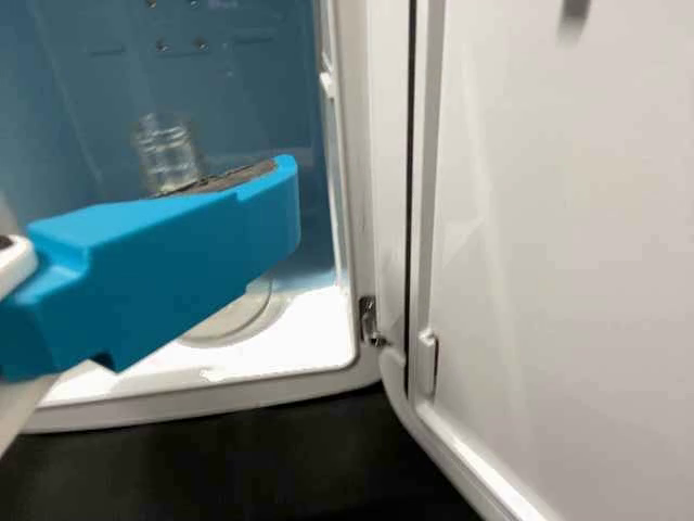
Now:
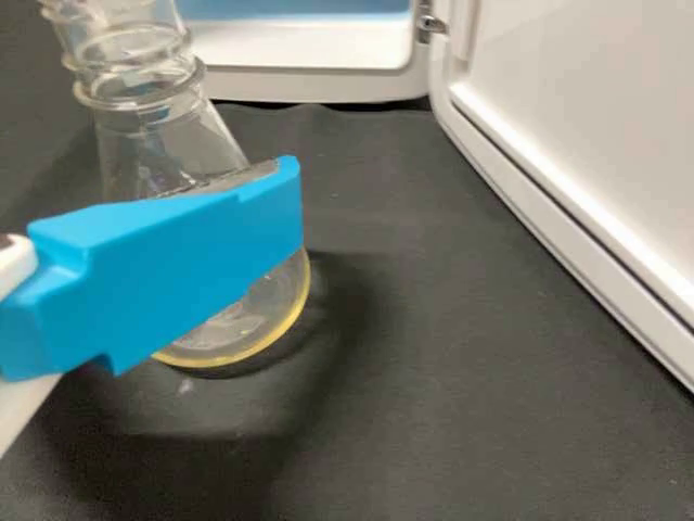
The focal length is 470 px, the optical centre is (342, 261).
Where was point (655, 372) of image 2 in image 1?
out of view
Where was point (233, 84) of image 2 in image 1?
[152, 406]
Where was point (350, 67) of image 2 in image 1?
[292, 372]
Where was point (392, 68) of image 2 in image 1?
[337, 368]
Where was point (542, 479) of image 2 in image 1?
out of view
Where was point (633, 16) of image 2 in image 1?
[677, 491]
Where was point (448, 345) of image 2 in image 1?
out of view
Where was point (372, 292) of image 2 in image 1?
out of view
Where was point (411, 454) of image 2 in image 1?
out of view
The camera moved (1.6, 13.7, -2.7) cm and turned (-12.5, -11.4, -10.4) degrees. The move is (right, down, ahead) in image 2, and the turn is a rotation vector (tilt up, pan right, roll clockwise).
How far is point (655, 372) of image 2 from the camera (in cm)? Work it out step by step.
In image 1: out of view, so can't triangulate
Estimated depth ≈ 18.5 cm
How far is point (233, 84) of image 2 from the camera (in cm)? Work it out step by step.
In image 1: (152, 406)
Lens distortion: small
Corrected for the turn = (152, 406) rotated by (12.5, 11.4, 10.4) degrees = (246, 269)
Parallax in y = 269 - 84 = 185 px
Pixels from centre = 269 - 261 = 8 px
Depth = (focal length · move down - pixels from centre · move ahead) / parallax = (470 · 13.7 - 8 · (-2.7)) / 185 = (6439 - (-21.6)) / 185 = 6460.6 / 185 = 34.9 cm
